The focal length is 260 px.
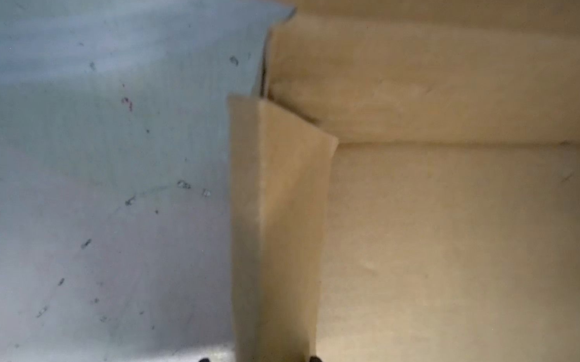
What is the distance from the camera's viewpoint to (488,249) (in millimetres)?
130

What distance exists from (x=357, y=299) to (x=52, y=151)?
0.136 metres

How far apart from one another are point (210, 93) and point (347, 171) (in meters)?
0.062

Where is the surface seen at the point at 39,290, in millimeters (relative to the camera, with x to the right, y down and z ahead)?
(-98, 39, 85)

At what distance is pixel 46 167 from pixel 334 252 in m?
0.117

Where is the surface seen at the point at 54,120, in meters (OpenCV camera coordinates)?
(-0.087, -0.021, 0.089)

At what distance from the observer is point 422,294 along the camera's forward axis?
12.3 centimetres

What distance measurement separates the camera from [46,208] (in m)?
0.087

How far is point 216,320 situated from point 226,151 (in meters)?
0.066

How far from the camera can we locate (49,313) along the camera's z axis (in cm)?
8.6

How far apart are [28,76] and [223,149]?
0.073m

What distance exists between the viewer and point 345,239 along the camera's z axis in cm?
11.3

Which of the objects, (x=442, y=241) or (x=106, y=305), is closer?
(x=106, y=305)

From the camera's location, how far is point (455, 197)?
126mm

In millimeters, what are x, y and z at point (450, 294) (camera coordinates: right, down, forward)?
(74, 50, 126)

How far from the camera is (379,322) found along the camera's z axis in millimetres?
117

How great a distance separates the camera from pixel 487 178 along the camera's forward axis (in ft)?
0.426

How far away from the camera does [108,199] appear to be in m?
0.093

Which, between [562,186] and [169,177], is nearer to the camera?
[169,177]
